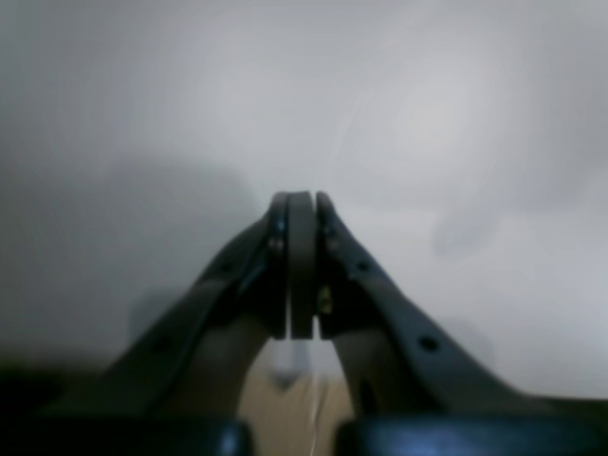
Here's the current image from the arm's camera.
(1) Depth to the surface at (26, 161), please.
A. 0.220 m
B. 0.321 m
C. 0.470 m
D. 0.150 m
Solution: D. 0.150 m
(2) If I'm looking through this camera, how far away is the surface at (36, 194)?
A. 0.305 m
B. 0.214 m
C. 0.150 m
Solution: C. 0.150 m
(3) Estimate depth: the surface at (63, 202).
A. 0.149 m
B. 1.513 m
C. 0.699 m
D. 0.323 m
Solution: A. 0.149 m
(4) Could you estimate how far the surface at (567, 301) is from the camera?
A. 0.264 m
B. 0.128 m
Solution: B. 0.128 m
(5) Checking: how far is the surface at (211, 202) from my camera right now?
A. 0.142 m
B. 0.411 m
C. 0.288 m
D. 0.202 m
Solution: A. 0.142 m
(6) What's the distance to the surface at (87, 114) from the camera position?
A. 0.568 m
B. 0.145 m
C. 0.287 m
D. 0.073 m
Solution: B. 0.145 m
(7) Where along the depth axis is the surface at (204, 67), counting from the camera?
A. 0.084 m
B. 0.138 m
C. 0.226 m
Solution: B. 0.138 m
